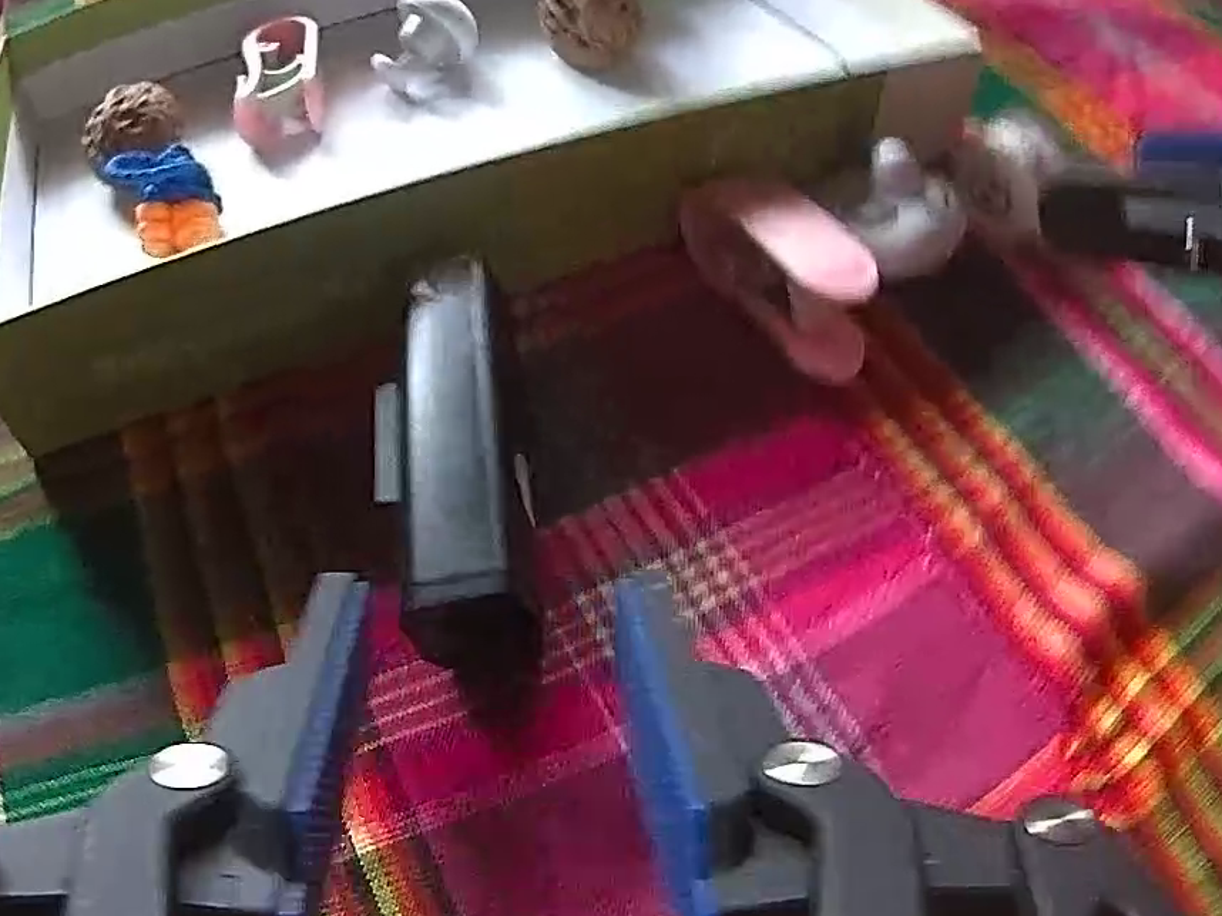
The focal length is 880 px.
The walnut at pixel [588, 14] is the goal: which vertical direction on screen gets the shallow box at pixel [597, 168] there?
up
The pink clip at pixel [762, 240] needs to end up where the shallow box at pixel [597, 168] is; how far left/right, up/down and forward/back should it go by the camera's axes? (in cm)
left: 3.0 cm, then up: 1.4 cm, then forward: 0.8 cm
